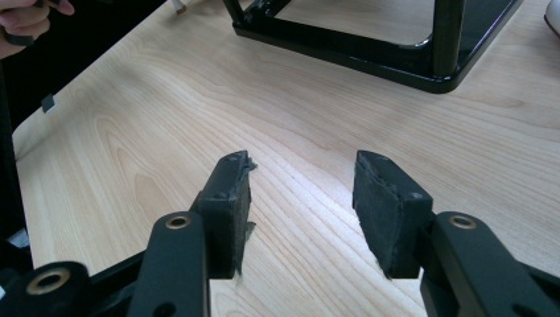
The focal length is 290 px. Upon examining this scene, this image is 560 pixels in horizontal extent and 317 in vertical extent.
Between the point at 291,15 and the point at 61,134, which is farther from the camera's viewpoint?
the point at 61,134

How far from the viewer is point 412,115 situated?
0.209m

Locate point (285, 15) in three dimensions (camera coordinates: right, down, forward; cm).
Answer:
(0.8, -17.2, 34.5)

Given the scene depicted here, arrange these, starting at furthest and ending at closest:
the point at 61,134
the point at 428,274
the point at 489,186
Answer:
the point at 61,134, the point at 489,186, the point at 428,274

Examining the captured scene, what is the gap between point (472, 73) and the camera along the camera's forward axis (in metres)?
0.210

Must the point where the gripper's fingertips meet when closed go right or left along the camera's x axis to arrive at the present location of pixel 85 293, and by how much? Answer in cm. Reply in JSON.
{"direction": "left", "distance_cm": 4.6}

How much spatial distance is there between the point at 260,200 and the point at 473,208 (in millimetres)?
137

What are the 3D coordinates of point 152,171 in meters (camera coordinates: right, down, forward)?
(-0.125, 0.013, 0.283)

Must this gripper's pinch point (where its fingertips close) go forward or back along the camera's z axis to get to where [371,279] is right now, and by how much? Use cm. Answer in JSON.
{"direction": "forward", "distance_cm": 5.0}

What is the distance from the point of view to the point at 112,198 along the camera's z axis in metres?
0.283

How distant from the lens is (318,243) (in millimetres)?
185

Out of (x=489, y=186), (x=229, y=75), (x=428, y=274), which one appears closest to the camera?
(x=428, y=274)

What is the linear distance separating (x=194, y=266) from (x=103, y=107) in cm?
41.1

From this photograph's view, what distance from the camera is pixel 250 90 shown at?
0.293 meters

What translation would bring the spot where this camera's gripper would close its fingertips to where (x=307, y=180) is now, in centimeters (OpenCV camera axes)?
(1.2, 1.0, 10.1)

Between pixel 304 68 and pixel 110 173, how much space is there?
23.3 centimetres

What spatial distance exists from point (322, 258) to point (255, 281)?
0.154 ft

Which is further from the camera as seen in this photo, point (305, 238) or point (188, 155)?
point (188, 155)

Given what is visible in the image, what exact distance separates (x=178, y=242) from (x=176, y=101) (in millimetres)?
299

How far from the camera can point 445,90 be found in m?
0.207

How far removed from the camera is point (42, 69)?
1.649 feet

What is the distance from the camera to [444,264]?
61mm

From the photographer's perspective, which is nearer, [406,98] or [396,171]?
[396,171]

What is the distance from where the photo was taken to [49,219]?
0.303m

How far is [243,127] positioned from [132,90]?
8.32 inches

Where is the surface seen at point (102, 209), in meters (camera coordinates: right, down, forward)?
(-0.174, 0.050, 0.281)

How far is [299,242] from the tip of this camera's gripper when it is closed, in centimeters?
9.2
